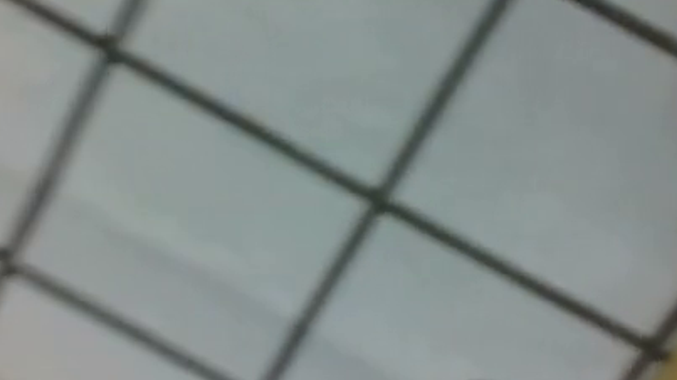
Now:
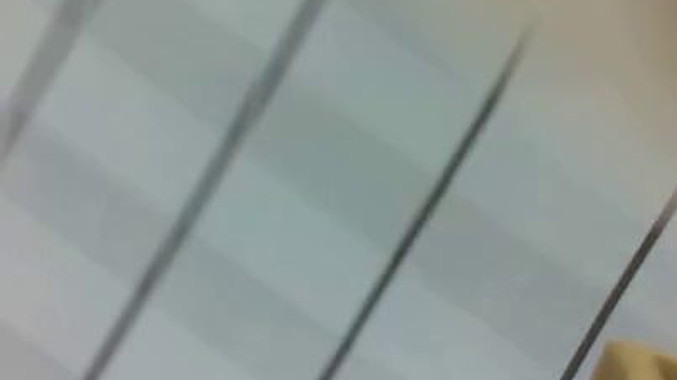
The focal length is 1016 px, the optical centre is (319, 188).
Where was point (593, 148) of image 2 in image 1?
out of view
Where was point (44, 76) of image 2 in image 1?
out of view
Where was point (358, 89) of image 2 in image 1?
out of view
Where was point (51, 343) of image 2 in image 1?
out of view
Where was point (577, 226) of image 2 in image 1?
out of view
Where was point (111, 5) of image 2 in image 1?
out of view
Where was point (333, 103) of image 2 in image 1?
out of view
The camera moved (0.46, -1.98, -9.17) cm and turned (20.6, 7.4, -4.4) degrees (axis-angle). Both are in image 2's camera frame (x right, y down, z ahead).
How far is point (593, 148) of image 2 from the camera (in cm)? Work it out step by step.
Same point in image 1: out of view, so can't triangulate
Depth ≈ 25.3 cm
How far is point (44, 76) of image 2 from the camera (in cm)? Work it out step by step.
Same point in image 1: out of view, so can't triangulate
Depth ≈ 26.1 cm
